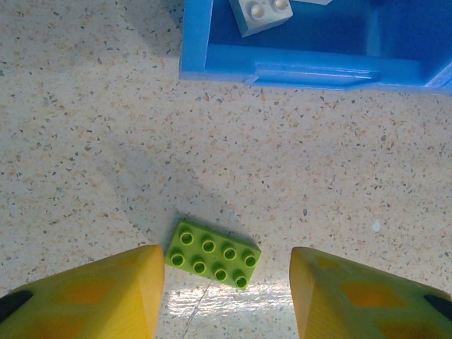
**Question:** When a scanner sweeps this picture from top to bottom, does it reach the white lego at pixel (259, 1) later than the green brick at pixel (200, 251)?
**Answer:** no

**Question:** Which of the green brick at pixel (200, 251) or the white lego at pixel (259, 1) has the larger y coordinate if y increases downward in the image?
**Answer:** the green brick

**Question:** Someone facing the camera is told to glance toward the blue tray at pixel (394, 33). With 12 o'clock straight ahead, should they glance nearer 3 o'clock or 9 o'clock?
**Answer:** 9 o'clock

